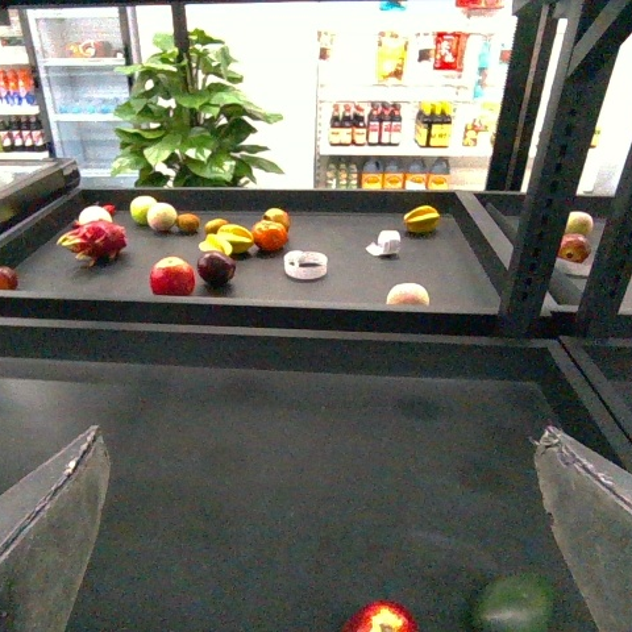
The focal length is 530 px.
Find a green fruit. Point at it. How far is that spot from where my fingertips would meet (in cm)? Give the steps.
Where the fingertips would meet: at (309, 439), depth ~ 10.0 cm
Green fruit: at (514, 605), depth ~ 47.9 cm
Ahead = object depth - fingertip depth = 47.9 - 10.0 = 37.9 cm
Right of the fingertips ~ 21.9 cm
Down from the fingertips ~ 23.9 cm
Total distance = sqrt(ahead**2 + right**2 + down**2) = sqrt(37.9**2 + 21.9**2 + 23.9**2) = 49.9 cm
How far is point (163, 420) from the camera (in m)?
0.768
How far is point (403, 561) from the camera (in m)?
0.569
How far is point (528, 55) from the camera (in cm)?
149.9
